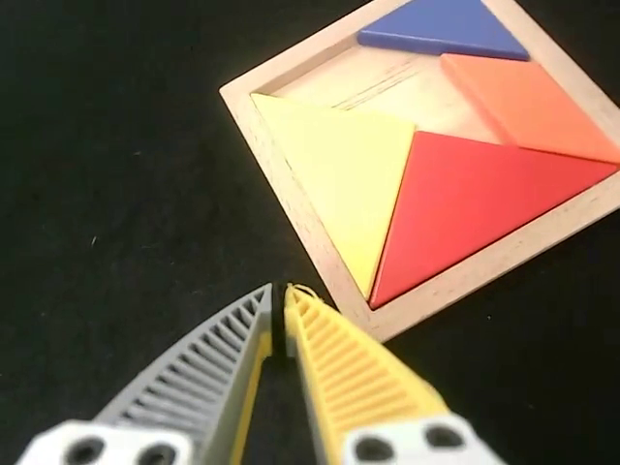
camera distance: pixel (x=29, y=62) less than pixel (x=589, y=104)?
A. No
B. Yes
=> A.
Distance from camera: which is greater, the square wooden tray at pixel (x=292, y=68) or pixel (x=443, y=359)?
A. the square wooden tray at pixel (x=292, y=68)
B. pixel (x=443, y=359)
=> A.
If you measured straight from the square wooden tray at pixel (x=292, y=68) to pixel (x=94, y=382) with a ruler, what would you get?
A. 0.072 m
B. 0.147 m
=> B.
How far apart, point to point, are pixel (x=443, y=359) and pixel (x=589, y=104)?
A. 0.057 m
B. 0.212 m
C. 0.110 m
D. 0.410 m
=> C.
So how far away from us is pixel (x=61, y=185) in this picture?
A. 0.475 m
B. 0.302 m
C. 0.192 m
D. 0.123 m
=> C.
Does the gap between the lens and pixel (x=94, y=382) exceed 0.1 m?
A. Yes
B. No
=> A.
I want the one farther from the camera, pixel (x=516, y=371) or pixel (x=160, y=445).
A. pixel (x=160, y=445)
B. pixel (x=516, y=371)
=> B.
